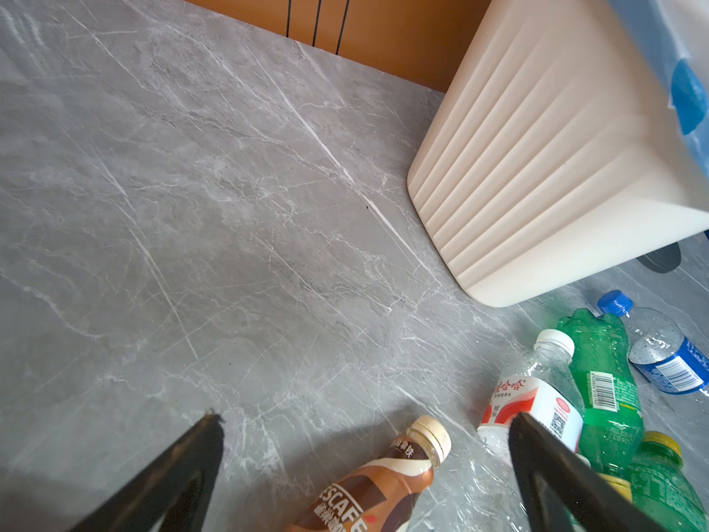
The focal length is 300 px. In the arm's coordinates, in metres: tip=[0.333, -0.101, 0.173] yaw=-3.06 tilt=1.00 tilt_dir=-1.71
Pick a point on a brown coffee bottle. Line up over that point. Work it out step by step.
Brown coffee bottle: at (370, 501)
Going straight down, the gripper lands at: (296, 434)
Gap right in the image ~ 0.042 m
Gap up in the image ~ -0.035 m
Image right, in the arm's axes = (cos(yaw), sin(yaw)) = (cos(-3.06), sin(-3.06)) = (-0.997, -0.082)
Image up, in the arm's axes = (-sin(yaw), cos(yaw)) = (0.082, -0.997)
Move = gap right * image right + gap up * image up = 0.042 * (-0.997, -0.082) + (-0.035) * (0.082, -0.997) = (-0.045, 0.031) m
Target = tip + move = (0.333, -0.101) + (-0.045, 0.031) = (0.288, -0.070) m
Distance to move = sqrt((-0.045)**2 + 0.031**2) = 0.055 m
Lined up already (within 0.02 m)? 0.055 >= 0.02, so no
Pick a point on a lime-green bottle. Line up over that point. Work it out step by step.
Lime-green bottle: at (666, 497)
Going straight down, the gripper lands at: (296, 434)
Gap right in the image ~ 0.302 m
Gap up in the image ~ -0.046 m
Image right, in the arm's axes = (cos(yaw), sin(yaw)) = (cos(-3.06), sin(-3.06)) = (-0.997, -0.082)
Image up, in the arm's axes = (-sin(yaw), cos(yaw)) = (0.082, -0.997)
Move = gap right * image right + gap up * image up = 0.302 * (-0.997, -0.082) + (-0.046) * (0.082, -0.997) = (-0.305, 0.021) m
Target = tip + move = (0.333, -0.101) + (-0.305, 0.021) = (0.028, -0.080) m
Distance to move = sqrt((-0.305)**2 + 0.021**2) = 0.306 m
Lined up already (within 0.02 m)? 0.306 >= 0.02, so no
